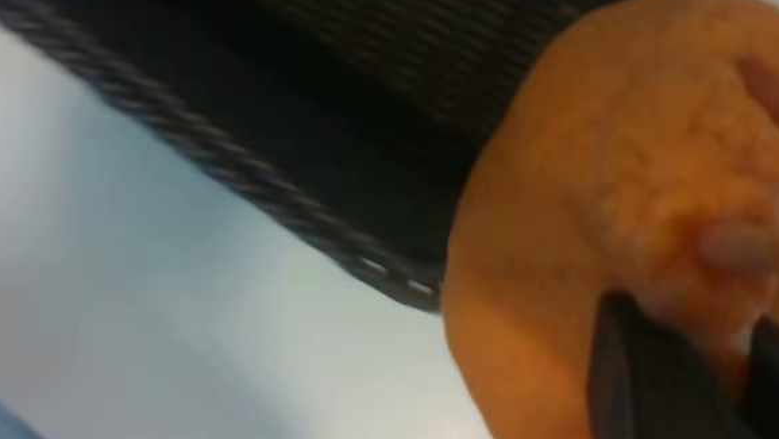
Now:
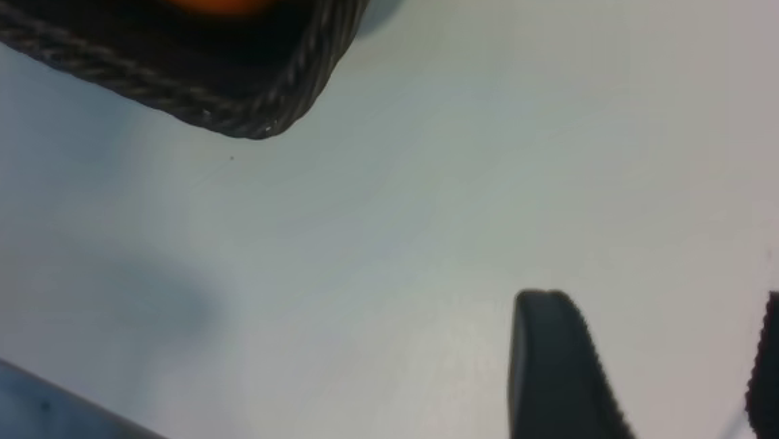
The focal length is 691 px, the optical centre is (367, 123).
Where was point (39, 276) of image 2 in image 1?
[77, 344]
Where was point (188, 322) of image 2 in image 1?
[236, 436]
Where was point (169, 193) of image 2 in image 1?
[242, 284]
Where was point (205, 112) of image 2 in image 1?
[334, 237]
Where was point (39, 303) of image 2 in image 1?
[71, 375]
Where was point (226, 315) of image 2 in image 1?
[282, 438]
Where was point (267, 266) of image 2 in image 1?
[341, 393]
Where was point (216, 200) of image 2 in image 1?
[295, 303]
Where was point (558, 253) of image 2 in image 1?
out of view
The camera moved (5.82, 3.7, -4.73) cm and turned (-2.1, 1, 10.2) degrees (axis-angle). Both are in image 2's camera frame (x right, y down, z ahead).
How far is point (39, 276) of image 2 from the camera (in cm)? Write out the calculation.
In image 1: (77, 344)
Lens distortion: small
With the camera's turn undone = (77, 344) rotated by (2.1, -1, -10.2) degrees = (108, 366)
Parallax in y = 366 - 276 = 90 px
Pixels from centre = 366 - 123 = 243 px
Depth = (focal length * move down - pixels from centre * move ahead) / parallax = (691 * 3.7 - 243 * (-4.73)) / 90 = (2556.7 - (-1149.39)) / 90 = 3706.09 / 90 = 41.2 cm
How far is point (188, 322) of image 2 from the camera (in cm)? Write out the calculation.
In image 1: (236, 436)
Lens distortion: small
With the camera's turn undone = (236, 436) rotated by (2.1, -1, -10.2) degrees = (280, 426)
Parallax in y = 426 - 322 = 104 px
Pixels from centre = 426 - 123 = 303 px
Depth = (focal length * move down - pixels from centre * move ahead) / parallax = (691 * 3.7 - 303 * (-4.73)) / 104 = (2556.7 - (-1433.19)) / 104 = 3989.89 / 104 = 38.4 cm
